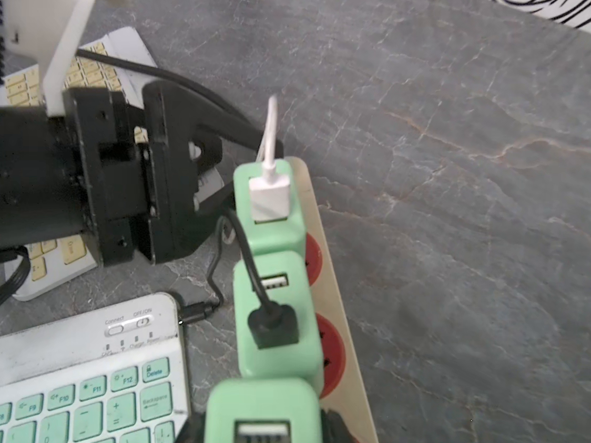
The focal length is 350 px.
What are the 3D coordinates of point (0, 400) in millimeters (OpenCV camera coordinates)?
(-156, 89, 170)

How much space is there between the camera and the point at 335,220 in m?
0.23

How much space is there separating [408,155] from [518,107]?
0.09m

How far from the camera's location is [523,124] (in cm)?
26.5

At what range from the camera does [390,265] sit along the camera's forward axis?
0.21m

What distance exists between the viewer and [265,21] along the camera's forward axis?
0.36 meters

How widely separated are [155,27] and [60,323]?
29.9cm

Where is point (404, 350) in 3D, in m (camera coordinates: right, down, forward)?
(0.054, 0.062, 0.184)

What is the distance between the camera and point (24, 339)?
187 millimetres

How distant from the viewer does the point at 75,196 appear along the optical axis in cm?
14.0

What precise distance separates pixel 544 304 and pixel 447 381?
67mm

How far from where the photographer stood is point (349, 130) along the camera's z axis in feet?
0.88

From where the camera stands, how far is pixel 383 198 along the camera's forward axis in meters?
0.23

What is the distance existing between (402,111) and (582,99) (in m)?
0.12

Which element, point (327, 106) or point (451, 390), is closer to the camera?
point (451, 390)

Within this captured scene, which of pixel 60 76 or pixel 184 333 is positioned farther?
pixel 184 333

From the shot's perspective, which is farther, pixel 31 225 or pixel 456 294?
pixel 456 294

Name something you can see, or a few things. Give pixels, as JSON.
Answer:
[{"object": "thin black cable", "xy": [213, 291]}, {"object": "black USB plug", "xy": [273, 325]}, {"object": "white plug", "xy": [267, 188]}]
